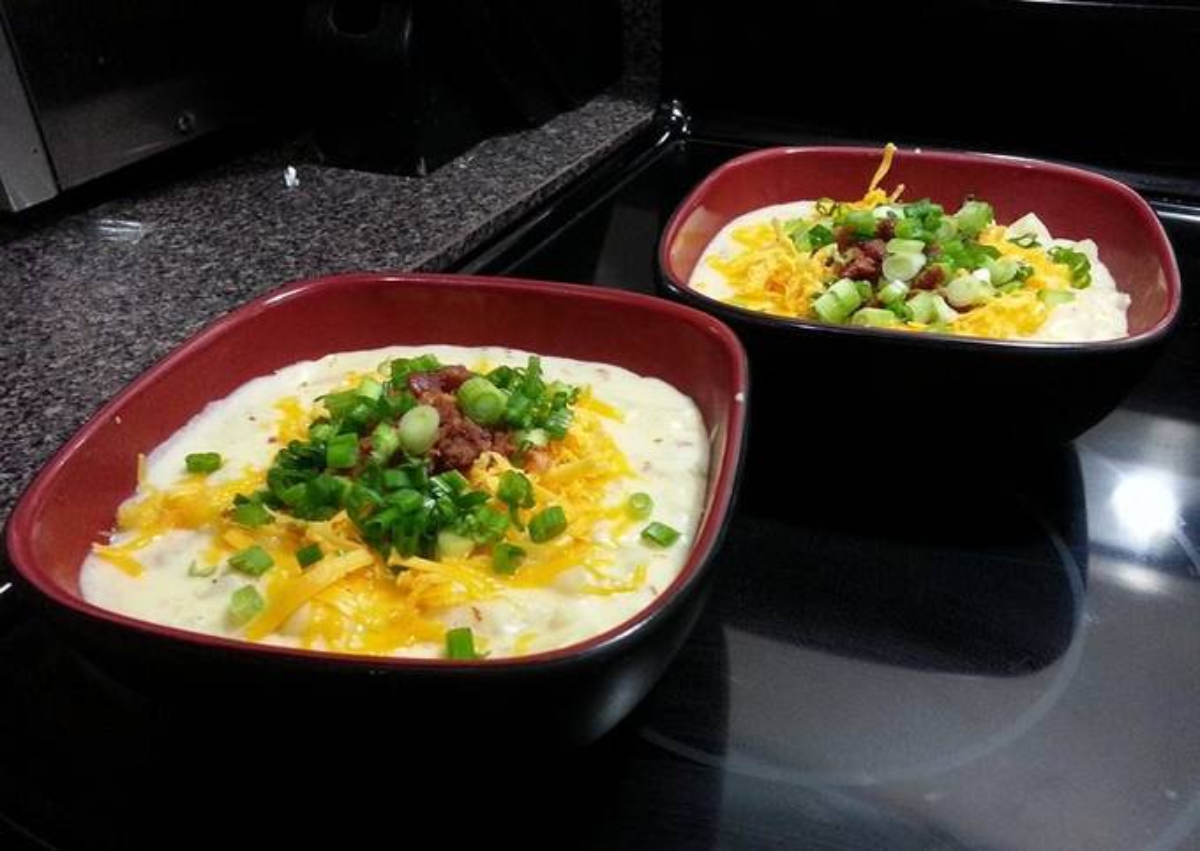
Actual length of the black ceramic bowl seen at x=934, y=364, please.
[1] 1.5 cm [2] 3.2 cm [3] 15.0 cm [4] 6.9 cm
[3]
